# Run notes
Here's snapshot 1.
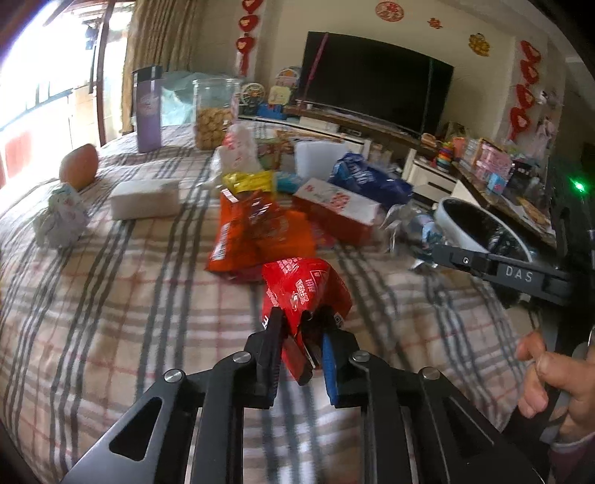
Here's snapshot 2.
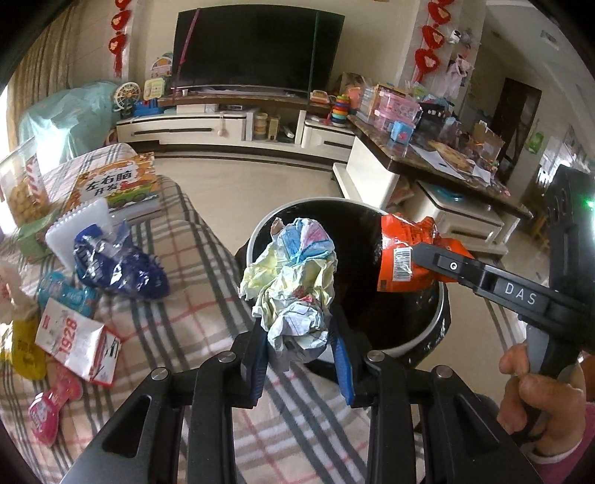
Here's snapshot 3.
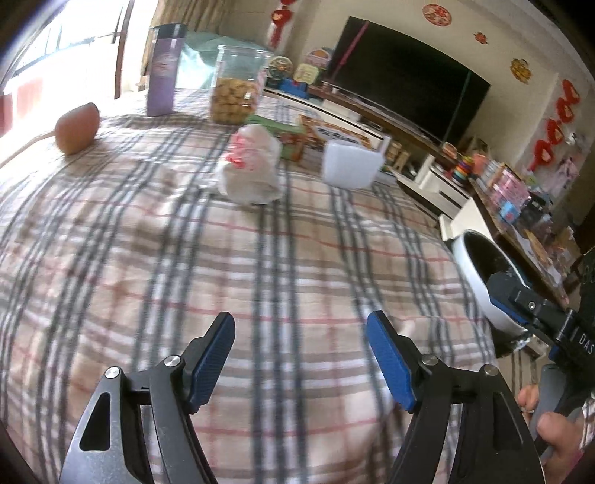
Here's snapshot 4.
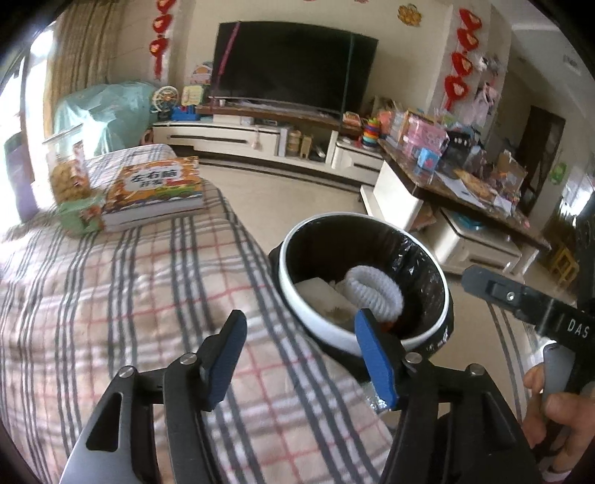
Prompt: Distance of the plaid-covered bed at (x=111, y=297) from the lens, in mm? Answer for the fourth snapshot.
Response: Around 175 millimetres

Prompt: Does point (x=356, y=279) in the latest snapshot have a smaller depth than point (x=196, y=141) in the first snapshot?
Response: Yes

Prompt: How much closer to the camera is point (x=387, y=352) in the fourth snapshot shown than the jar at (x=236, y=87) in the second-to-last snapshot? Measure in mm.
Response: 230 millimetres

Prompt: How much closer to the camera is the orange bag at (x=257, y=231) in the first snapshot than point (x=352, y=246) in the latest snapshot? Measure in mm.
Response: 170 millimetres

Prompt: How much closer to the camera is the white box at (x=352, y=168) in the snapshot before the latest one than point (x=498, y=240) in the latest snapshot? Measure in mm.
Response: 647 millimetres

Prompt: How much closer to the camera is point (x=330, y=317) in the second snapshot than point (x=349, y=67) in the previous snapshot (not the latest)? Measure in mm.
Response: 1208 millimetres

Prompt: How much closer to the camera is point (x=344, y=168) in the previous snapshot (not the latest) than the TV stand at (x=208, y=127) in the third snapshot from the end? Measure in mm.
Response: 1063 millimetres

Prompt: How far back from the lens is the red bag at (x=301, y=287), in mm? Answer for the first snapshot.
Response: Around 107 millimetres

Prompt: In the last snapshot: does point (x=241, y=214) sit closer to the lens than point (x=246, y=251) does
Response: No

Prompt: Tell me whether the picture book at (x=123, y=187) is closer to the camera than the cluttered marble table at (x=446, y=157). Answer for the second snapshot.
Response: Yes

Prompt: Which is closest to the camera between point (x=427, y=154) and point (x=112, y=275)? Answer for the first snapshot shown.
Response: Point (x=112, y=275)

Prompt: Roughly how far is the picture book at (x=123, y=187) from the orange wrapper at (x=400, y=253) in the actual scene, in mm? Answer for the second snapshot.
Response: Around 351 millimetres

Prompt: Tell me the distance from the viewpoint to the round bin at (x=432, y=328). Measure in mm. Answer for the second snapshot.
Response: Around 166 millimetres

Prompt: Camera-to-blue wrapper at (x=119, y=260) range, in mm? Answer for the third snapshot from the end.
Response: Around 131 millimetres

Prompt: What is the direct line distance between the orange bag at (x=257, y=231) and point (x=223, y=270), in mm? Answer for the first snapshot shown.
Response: Around 39 millimetres

